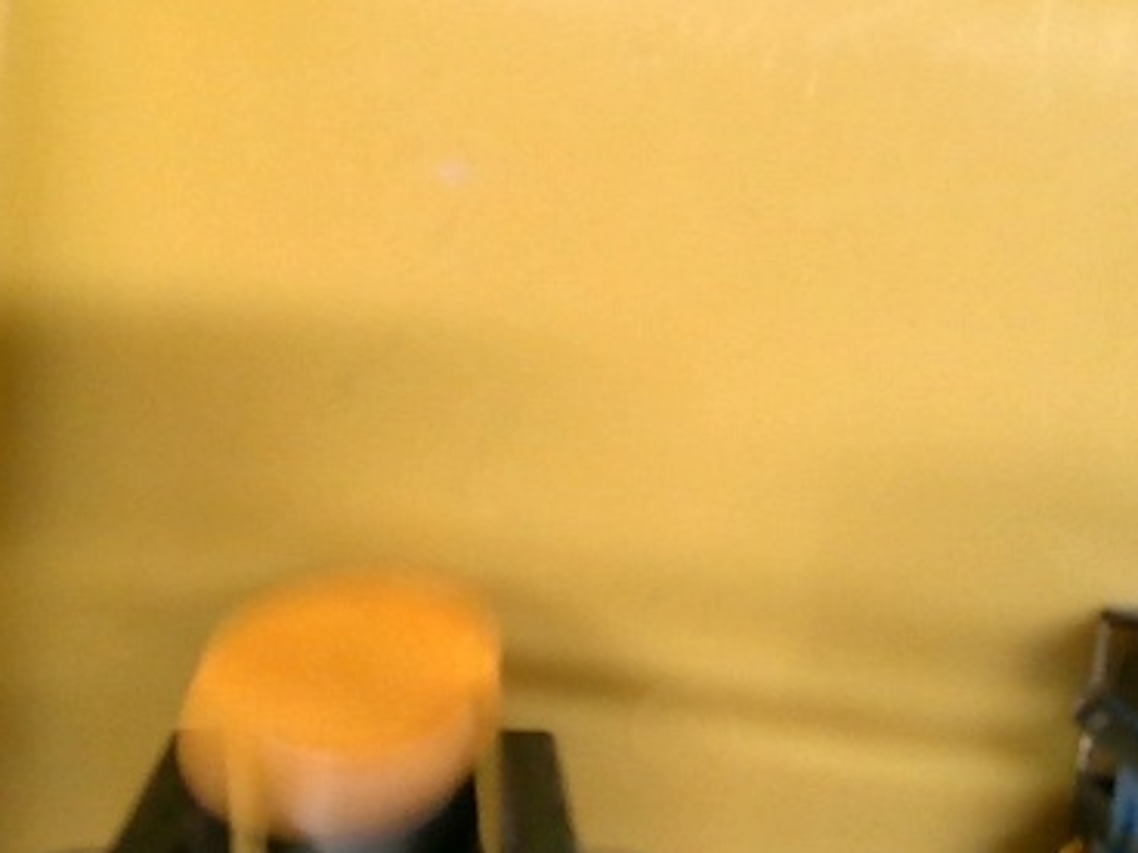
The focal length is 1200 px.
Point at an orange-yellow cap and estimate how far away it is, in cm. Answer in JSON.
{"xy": [344, 696], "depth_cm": 14.3}
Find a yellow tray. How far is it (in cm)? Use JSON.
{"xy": [499, 205], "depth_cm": 16.4}
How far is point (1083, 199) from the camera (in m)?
0.160
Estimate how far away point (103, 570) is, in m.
0.177
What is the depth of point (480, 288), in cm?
16.6
